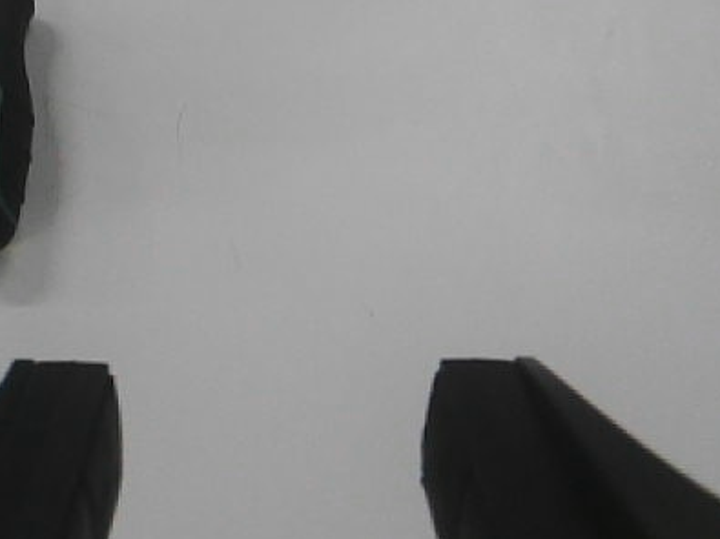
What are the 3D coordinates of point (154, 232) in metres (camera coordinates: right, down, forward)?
(-0.073, -0.013, 0.320)

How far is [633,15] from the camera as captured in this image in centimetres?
37.1

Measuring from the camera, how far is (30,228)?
31.6 cm

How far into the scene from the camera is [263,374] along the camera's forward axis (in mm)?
306

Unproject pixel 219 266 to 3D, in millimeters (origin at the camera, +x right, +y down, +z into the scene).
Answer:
(-49, -1, 317)

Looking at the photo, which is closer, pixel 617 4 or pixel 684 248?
pixel 684 248

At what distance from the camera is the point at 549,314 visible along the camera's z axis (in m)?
0.323

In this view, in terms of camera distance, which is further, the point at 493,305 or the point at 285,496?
the point at 493,305

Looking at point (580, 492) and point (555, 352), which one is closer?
point (580, 492)

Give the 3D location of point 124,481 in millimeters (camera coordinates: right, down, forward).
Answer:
(-78, 70, 302)

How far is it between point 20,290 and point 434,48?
18.2 centimetres

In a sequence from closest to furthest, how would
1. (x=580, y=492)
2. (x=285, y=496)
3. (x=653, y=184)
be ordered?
(x=580, y=492), (x=285, y=496), (x=653, y=184)

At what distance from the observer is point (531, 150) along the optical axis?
345 mm

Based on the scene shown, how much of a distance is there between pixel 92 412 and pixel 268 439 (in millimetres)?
201

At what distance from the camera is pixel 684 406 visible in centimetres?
31.7

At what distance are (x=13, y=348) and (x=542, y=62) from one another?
22.5 centimetres

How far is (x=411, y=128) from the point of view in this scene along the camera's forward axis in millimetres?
344

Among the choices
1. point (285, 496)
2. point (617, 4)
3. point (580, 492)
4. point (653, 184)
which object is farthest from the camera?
point (617, 4)

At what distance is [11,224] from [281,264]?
0.305ft

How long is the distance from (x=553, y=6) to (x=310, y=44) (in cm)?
10.0

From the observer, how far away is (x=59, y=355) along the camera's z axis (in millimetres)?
302

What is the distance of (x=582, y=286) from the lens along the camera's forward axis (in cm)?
32.8

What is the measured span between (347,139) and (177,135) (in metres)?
0.064
